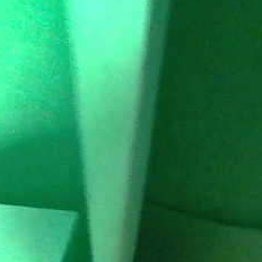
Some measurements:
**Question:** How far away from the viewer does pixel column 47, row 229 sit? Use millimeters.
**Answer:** About 76 millimeters.

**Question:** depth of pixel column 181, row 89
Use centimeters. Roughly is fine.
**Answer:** About 7 centimeters.

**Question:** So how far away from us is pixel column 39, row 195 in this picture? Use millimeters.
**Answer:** About 72 millimeters.

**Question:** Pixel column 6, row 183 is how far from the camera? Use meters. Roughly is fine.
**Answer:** About 0.07 meters.

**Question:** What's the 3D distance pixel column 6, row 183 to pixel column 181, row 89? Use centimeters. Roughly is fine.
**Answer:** About 3 centimeters.

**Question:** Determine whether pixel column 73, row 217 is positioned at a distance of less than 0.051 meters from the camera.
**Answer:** No.

